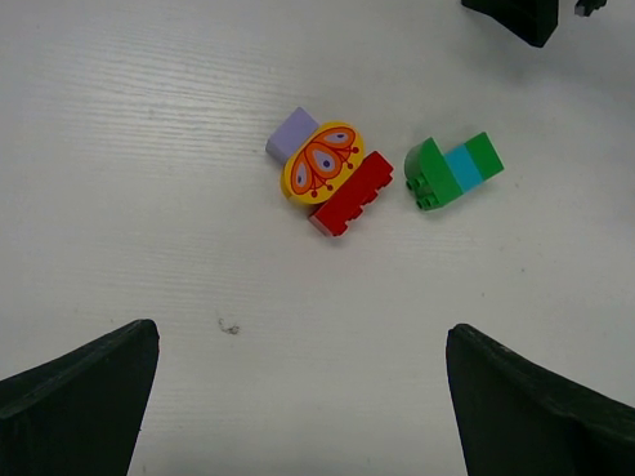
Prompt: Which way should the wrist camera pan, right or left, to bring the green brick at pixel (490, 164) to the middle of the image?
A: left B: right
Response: B

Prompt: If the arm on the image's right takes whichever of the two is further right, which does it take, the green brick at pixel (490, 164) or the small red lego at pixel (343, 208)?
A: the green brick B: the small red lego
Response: A

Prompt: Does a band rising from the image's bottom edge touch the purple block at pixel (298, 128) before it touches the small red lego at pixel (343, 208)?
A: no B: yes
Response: A

